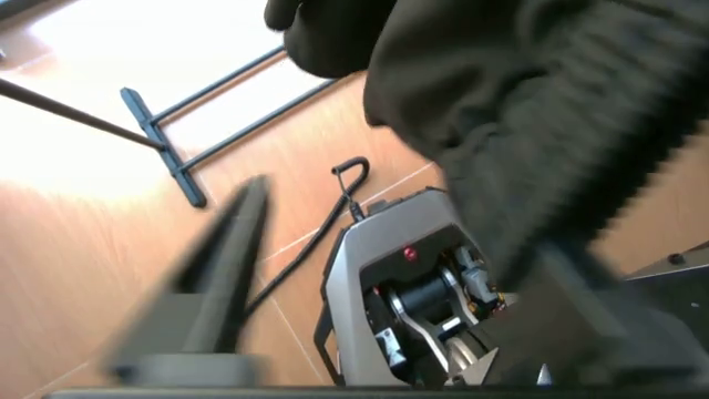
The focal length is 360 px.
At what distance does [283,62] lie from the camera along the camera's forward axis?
3.751 feet

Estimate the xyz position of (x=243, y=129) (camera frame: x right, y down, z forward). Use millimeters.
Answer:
(-337, -223, 1127)

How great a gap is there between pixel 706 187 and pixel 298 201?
1433 mm

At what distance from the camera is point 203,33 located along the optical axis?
1.128 meters

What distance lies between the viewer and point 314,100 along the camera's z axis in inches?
45.78

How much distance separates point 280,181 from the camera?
115.3cm

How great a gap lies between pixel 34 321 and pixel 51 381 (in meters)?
0.194

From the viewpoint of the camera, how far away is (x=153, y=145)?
3.327 ft

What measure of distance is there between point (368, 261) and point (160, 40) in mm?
932

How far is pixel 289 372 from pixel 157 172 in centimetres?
76.1

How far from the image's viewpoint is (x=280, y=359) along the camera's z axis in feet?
3.805

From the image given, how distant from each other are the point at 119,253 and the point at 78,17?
733 millimetres

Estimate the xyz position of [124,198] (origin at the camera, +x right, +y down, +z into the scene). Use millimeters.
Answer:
(-705, -5, 1120)

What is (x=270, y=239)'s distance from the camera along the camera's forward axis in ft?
3.809

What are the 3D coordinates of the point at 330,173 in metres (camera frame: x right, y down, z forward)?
(-0.067, -0.087, 1.169)

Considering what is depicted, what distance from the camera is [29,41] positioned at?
1083 mm

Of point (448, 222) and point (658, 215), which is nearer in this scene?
point (448, 222)

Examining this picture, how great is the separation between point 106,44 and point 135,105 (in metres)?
0.221

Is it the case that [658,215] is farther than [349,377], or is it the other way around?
[658,215]

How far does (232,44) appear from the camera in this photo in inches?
44.78
